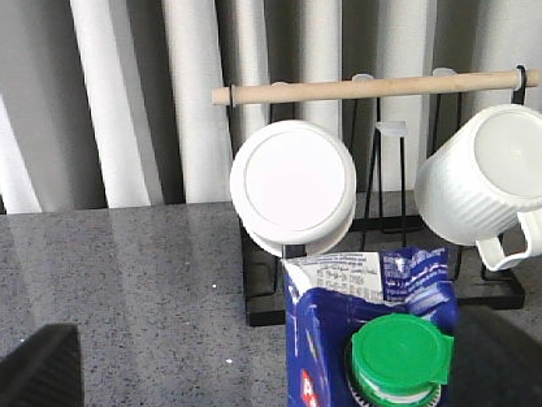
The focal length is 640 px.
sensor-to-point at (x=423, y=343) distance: 20.7 centimetres
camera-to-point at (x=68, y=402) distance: 9.9 centimetres
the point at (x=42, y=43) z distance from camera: 60.8 centimetres
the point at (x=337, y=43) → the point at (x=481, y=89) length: 16.5 centimetres
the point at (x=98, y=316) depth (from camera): 53.0 centimetres
